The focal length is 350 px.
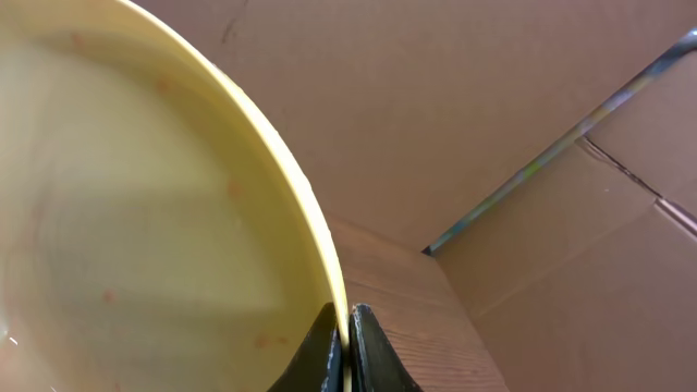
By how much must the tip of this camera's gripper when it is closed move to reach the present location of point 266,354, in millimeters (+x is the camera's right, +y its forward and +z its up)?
(-27, 26, -20)

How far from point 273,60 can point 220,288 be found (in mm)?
448

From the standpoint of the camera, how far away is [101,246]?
0.137 meters

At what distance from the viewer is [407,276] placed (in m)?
0.751

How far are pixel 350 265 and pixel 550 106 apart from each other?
0.491m

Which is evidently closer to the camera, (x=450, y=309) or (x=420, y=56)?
(x=420, y=56)

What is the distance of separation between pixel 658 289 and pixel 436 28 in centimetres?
56.6

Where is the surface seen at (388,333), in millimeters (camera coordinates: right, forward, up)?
(69, 565, -223)

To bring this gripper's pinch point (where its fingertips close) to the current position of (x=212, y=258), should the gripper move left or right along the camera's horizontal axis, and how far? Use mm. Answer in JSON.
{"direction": "left", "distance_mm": 47}

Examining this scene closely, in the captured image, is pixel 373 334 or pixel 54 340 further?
pixel 54 340

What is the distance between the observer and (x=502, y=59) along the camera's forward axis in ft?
1.924

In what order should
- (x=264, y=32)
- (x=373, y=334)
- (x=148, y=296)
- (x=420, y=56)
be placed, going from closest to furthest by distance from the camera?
(x=373, y=334)
(x=148, y=296)
(x=264, y=32)
(x=420, y=56)

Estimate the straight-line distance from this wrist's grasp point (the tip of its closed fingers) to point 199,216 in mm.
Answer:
66

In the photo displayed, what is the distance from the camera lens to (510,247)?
780 millimetres

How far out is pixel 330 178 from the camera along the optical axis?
2.216 feet

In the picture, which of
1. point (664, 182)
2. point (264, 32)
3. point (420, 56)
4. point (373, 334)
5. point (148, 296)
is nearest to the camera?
point (373, 334)

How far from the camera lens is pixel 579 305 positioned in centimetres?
65.4

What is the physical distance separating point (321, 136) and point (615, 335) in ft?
2.011

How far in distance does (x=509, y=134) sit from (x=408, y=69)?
27.8 centimetres

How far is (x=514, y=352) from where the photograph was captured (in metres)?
0.702

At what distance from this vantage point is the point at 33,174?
0.135m

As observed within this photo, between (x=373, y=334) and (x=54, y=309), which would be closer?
(x=373, y=334)

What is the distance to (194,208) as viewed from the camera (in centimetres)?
12.5

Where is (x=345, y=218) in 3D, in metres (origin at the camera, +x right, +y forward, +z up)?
(0.001, 0.757, -0.051)

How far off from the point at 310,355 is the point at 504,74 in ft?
2.148

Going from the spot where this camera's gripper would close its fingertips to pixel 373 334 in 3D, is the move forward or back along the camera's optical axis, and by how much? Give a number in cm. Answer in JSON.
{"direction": "back", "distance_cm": 2.2}

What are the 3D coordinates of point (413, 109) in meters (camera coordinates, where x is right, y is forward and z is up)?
(0.118, 0.613, 0.148)
